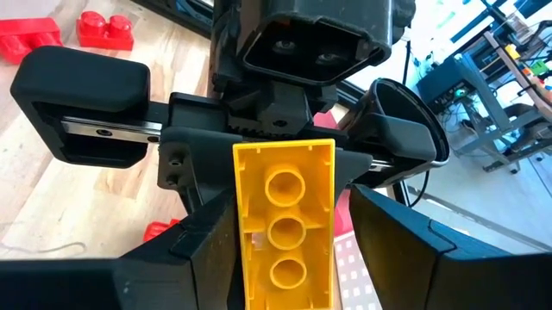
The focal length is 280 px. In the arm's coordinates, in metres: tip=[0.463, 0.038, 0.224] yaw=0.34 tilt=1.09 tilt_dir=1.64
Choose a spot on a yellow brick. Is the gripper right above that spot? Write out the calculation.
Yellow brick: at (285, 225)
Spot straight below the gripper: (301, 201)
Gap right in the picture ≈ -0.008 m
Gap up in the picture ≈ -0.012 m
Picture right, in the arm's axes = (cos(yaw), sin(yaw)) = (cos(0.34), sin(0.34)) = (0.943, 0.333)
Picture up, in the arm's axes = (-sin(yaw), cos(yaw)) = (-0.333, 0.943)
Move = gap right × picture right + gap up × picture up = -0.008 × (0.943, 0.333) + (-0.012) × (-0.333, 0.943) = (-0.004, -0.014) m
New position = tip + move = (0.463, 0.038) + (-0.004, -0.014) = (0.459, 0.024) m
Length of the move = √((-0.004)² + (-0.014)²) = 0.015 m
Lined up (within 0.02 m)? 0.015 < 0.02, so yes
